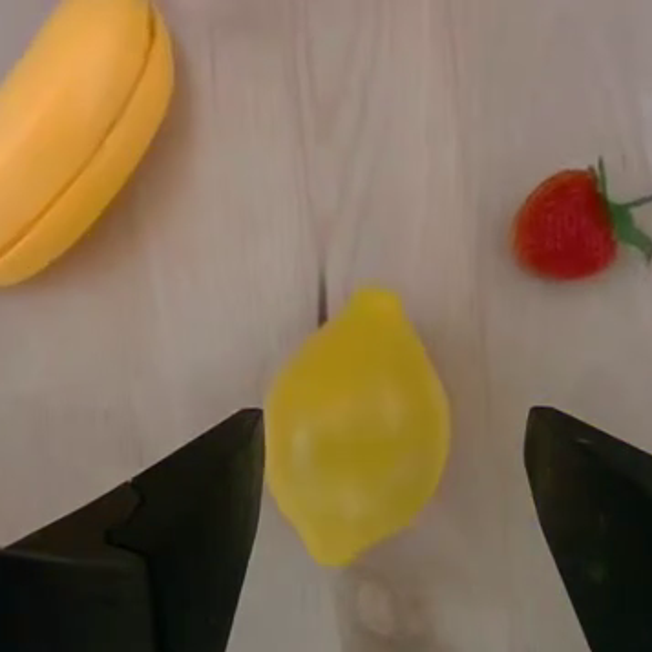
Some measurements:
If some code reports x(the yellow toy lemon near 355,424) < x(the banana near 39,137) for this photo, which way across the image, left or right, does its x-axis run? left
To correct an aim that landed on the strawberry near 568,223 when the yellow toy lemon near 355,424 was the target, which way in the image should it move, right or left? left
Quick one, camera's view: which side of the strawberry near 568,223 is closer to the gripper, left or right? left
